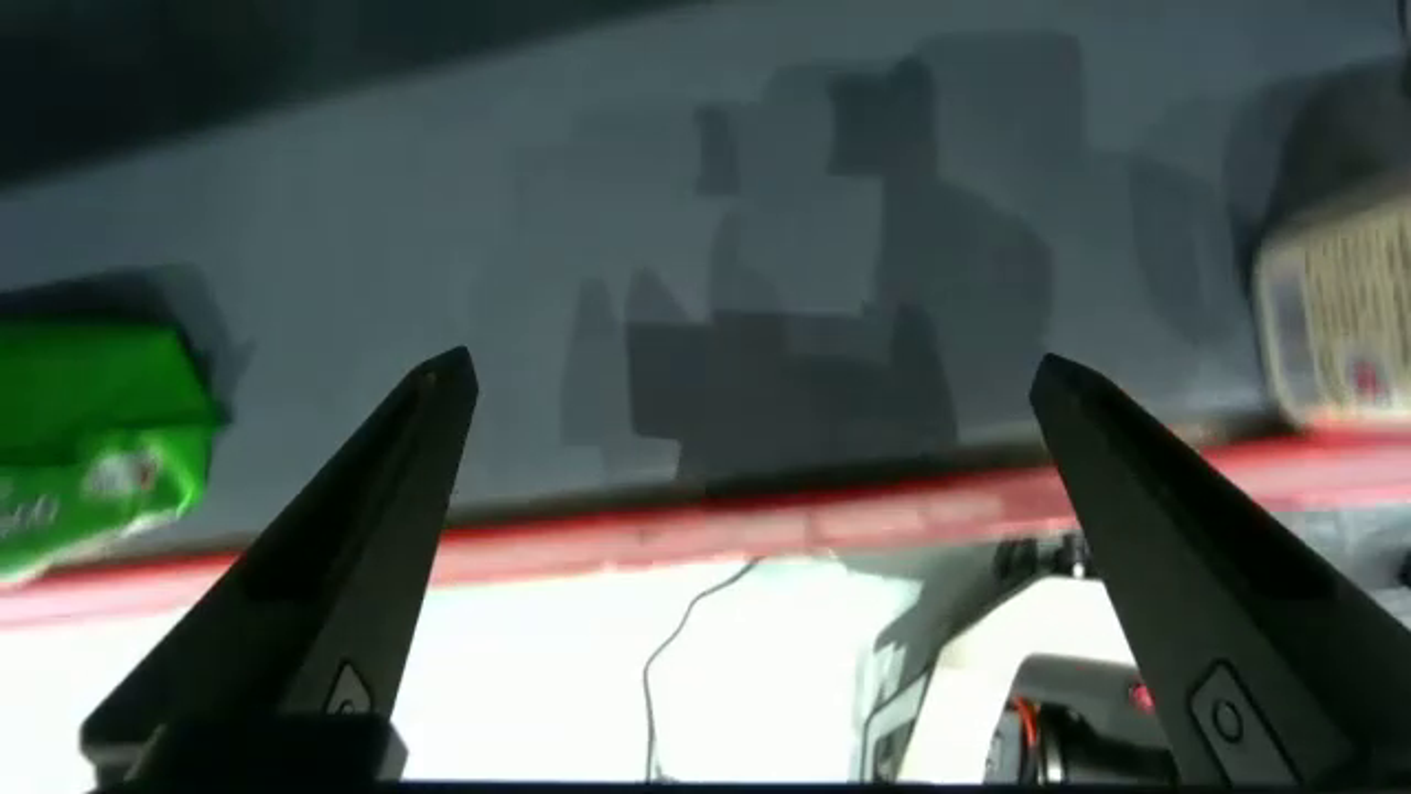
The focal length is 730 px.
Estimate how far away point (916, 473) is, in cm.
18.8
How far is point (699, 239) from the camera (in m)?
0.199
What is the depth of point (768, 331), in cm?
19.5
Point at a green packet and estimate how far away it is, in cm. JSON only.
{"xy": [111, 417], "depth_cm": 20.3}
